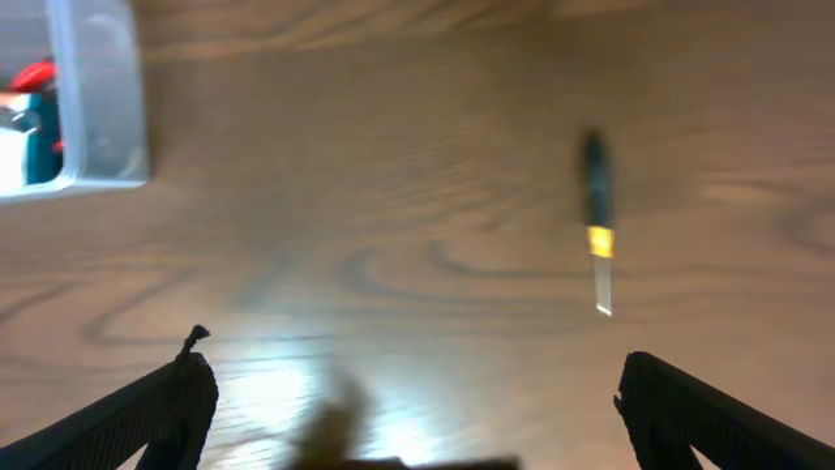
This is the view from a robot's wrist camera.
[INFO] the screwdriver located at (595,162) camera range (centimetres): 36
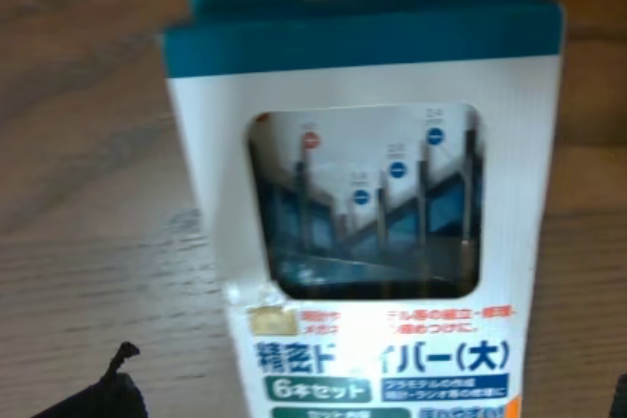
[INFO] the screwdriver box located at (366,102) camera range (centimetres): 9
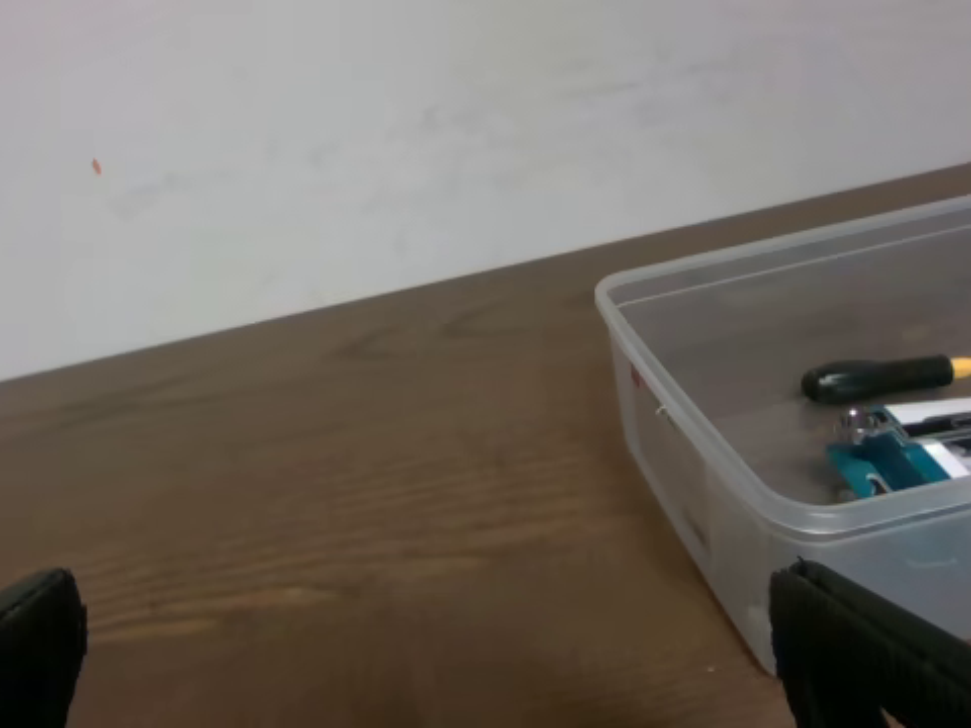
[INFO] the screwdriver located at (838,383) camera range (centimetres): 37
